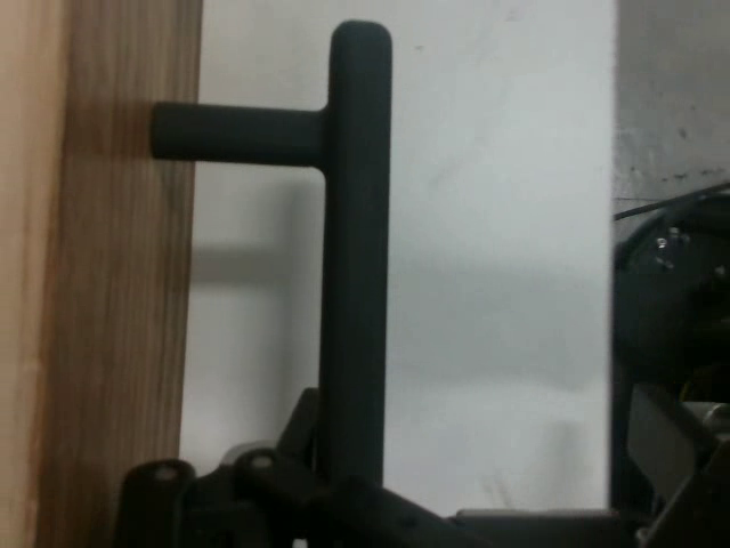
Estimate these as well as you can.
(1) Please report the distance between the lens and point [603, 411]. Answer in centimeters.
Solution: about 23.3 cm
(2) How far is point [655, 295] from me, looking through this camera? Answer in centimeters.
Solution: about 64.5 cm
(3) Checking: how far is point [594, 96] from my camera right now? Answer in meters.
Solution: about 0.242 m
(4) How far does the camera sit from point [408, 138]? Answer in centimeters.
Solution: about 23.7 cm
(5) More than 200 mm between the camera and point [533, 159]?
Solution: yes
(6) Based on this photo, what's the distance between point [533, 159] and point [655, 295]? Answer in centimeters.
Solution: about 46.2 cm
